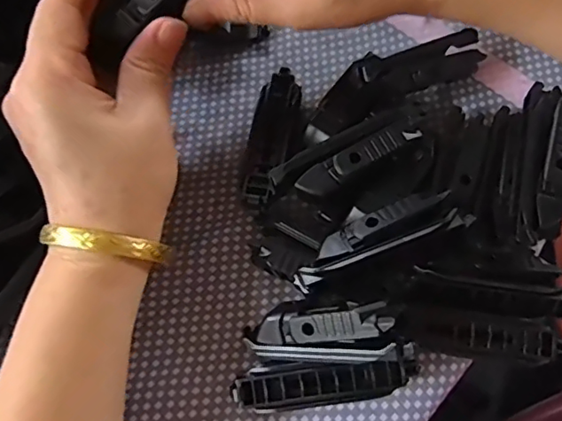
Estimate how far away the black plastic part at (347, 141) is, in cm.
25.1
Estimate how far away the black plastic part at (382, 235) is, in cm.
23.6
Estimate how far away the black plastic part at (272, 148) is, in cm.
27.1
